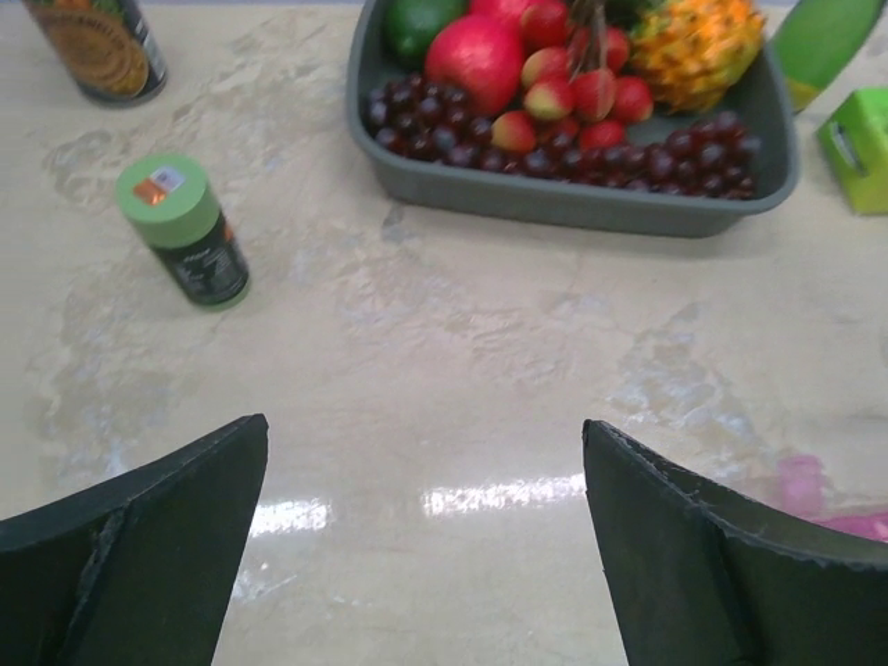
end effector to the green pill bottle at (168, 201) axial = 6.8 in
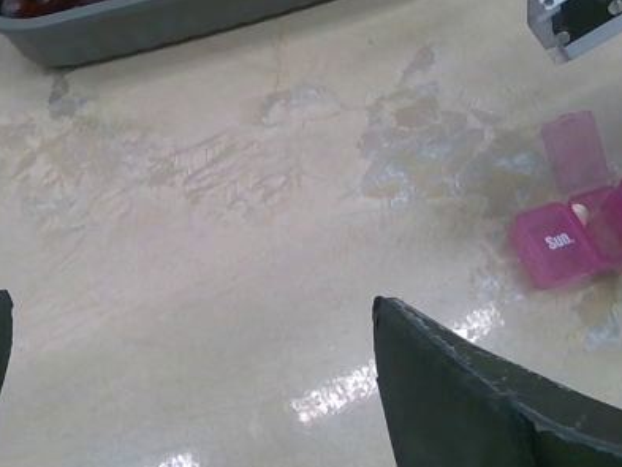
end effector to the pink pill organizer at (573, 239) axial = 4.2 in
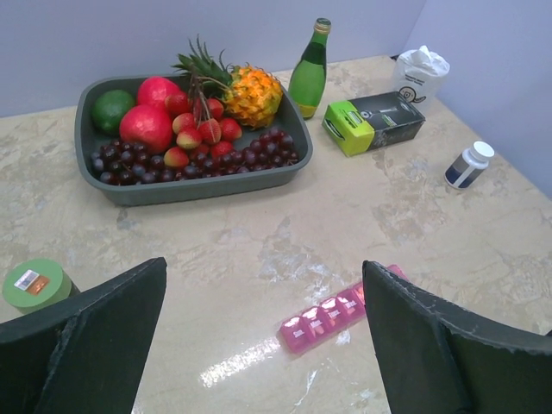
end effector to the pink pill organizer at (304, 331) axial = 3.3 in
